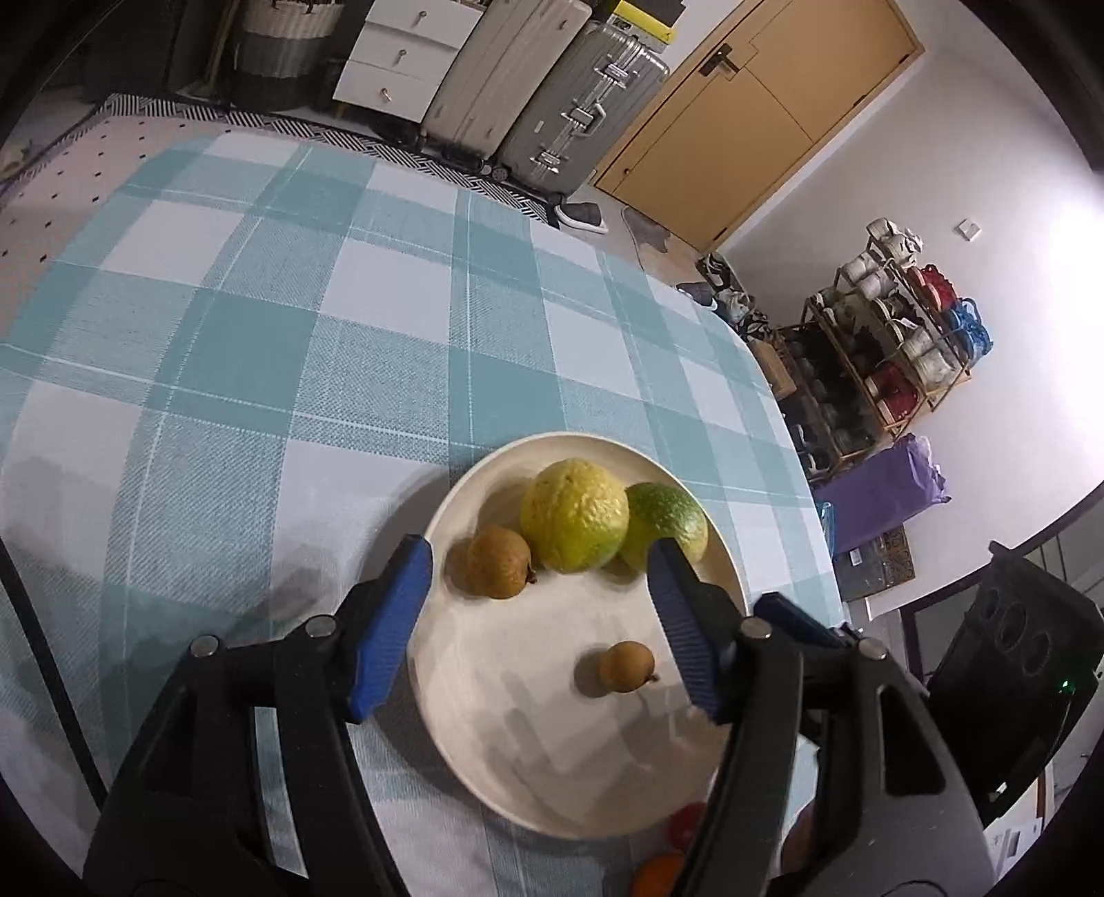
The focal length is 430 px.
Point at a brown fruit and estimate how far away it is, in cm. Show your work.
Pixel: (500, 562)
Endpoints: (467, 568), (530, 555)
Size in the image = sqrt((530 - 467)^2 + (568 - 555)^2) = 64 px
Actual size ≈ 2.5 cm
Depth = focal length * actual size / size in the image = 430 * 2.5 / 64 = 16.8 cm
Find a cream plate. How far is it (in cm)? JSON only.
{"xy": [504, 680], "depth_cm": 15.3}
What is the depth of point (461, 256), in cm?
28.0
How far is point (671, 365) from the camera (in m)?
0.364
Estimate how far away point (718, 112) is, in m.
1.480
